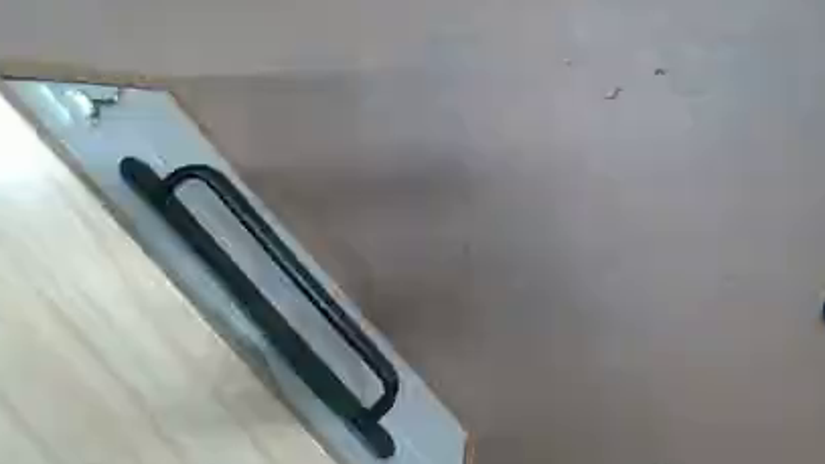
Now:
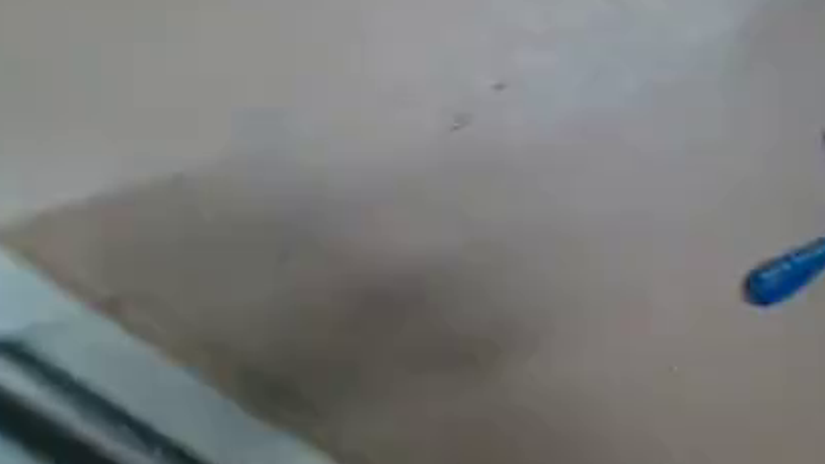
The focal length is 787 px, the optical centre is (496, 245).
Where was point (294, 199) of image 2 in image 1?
[447, 125]
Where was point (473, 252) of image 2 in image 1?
[594, 214]
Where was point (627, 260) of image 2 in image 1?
[728, 257]
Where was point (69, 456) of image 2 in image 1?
[242, 290]
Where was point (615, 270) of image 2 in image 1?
[715, 263]
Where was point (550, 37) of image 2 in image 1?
[715, 40]
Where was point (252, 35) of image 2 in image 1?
out of view
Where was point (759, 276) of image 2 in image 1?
out of view
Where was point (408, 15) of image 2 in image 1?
out of view
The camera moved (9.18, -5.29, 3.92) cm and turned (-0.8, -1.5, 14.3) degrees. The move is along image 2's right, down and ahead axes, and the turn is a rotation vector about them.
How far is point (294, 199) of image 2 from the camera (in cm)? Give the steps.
Match in image 1: (447, 125)
Lens distortion: small
Without the rotation = (447, 125) rotated by (0.8, 1.5, -14.3) degrees = (438, 127)
Shift in x = 438 - 294 = 144 px
Pixels from centre = 438 - 496 = -58 px
Depth = (focal length · move right - pixels from centre · move ahead) / shift = (787 · 9.18 - (-58) · 3.92) / 144 = (7224.66 - (-227.36)) / 144 = 7452.02 / 144 = 51.8 cm
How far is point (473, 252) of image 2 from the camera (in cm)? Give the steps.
Match in image 1: (594, 214)
Lens distortion: small
Without the rotation = (594, 214) rotated by (0.8, 1.5, -14.3) degrees = (603, 177)
Shift in x = 603 - 473 = 130 px
Pixels from centre = 603 - 496 = 107 px
Depth = (focal length · move right - pixels from centre · move ahead) / shift = (787 · 9.18 - 107 · 3.92) / 130 = (7224.66 - 419.44) / 130 = 6805.22 / 130 = 52.3 cm
